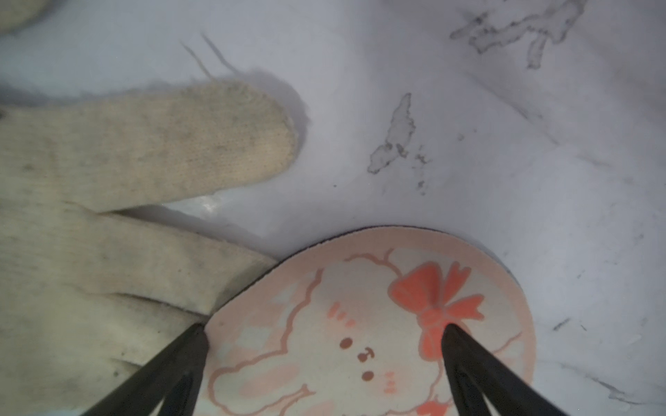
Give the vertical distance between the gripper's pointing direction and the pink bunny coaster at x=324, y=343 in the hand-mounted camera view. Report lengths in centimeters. 0.6 centimeters down
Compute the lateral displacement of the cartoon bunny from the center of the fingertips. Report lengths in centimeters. 1.3 centimeters to the right
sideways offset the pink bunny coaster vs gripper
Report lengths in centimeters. 0.2 centimeters to the left
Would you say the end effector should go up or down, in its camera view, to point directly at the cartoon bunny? down
